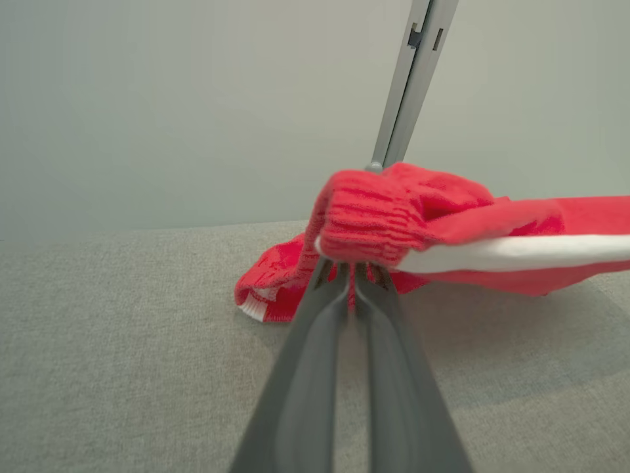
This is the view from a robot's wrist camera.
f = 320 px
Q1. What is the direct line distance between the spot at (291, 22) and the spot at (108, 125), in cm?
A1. about 32.4 cm

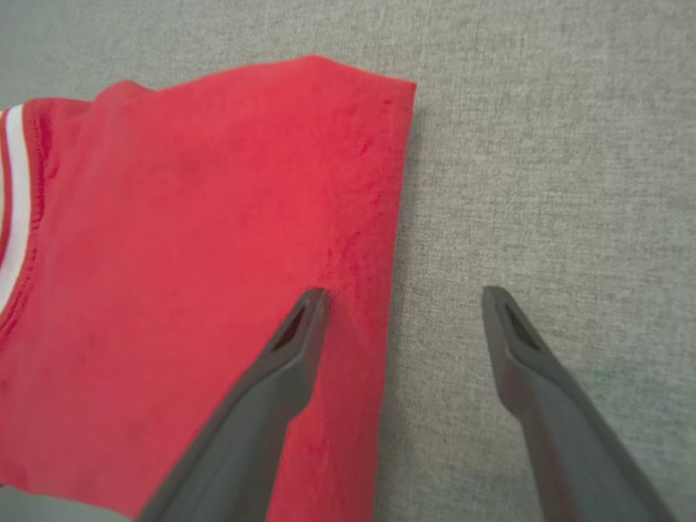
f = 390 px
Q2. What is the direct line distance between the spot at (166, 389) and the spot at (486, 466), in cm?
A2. about 11.2 cm

